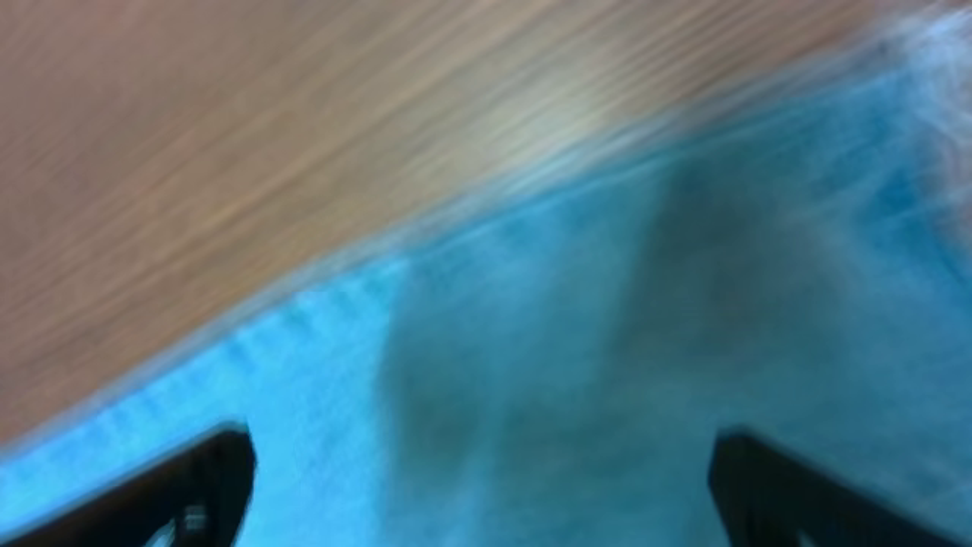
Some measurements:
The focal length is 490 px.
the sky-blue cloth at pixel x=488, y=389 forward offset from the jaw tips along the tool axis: 0.04 m
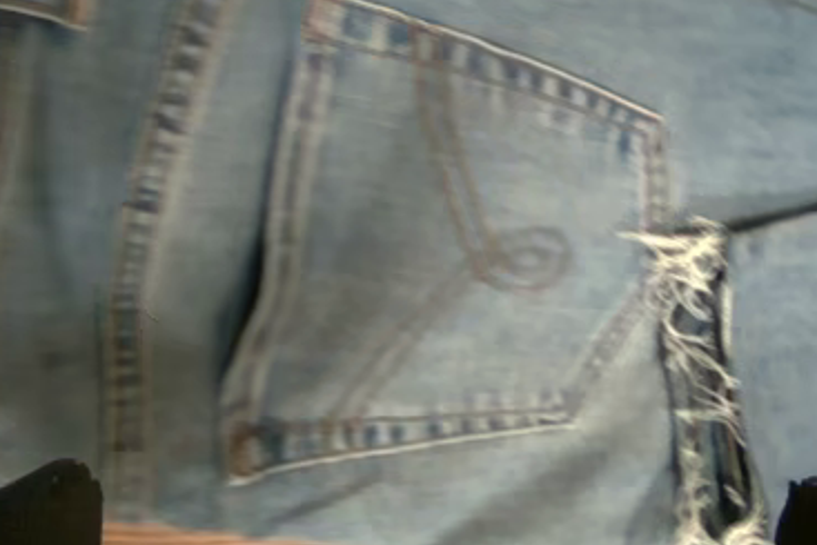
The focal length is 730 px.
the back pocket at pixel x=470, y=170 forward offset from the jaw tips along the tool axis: 0.16 m
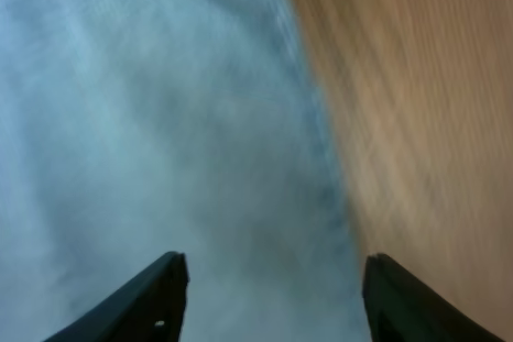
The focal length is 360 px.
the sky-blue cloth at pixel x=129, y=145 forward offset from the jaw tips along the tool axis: 0.14 m
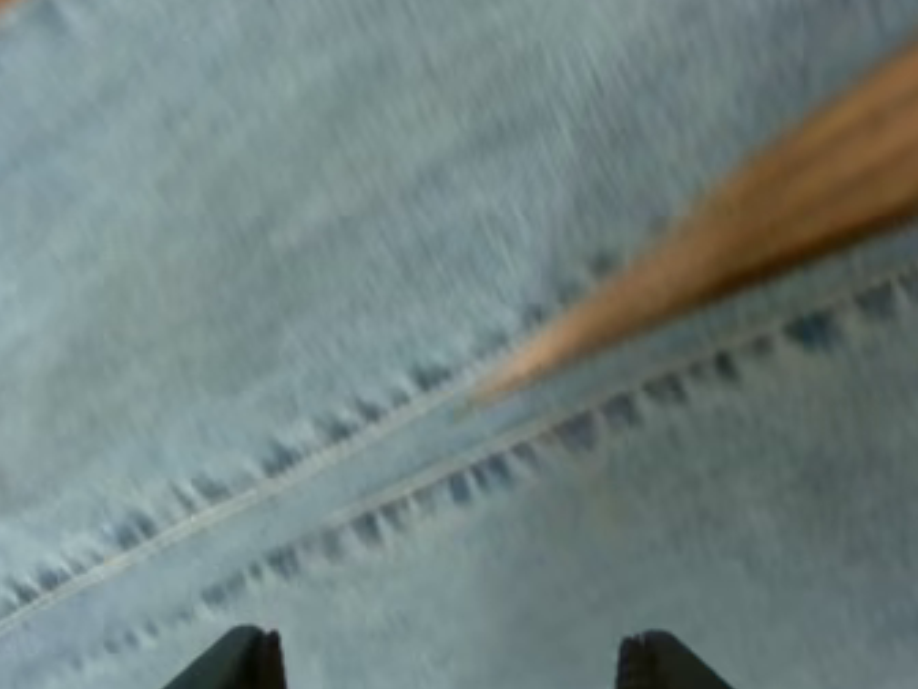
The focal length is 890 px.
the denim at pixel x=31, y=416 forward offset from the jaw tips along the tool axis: 0.15 m
